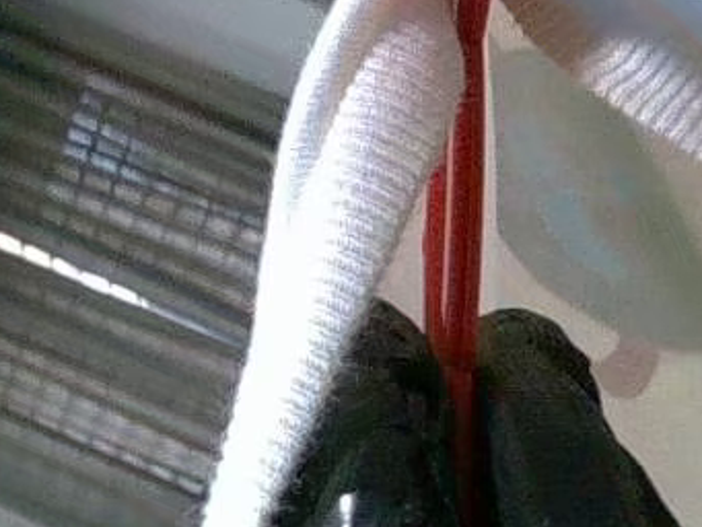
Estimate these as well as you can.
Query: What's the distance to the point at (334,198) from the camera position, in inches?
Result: I'd say 2.8 inches.
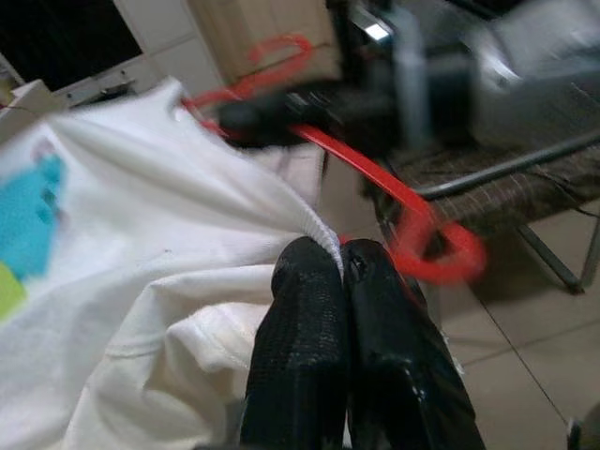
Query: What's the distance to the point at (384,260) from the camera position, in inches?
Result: I'd say 3.2 inches.
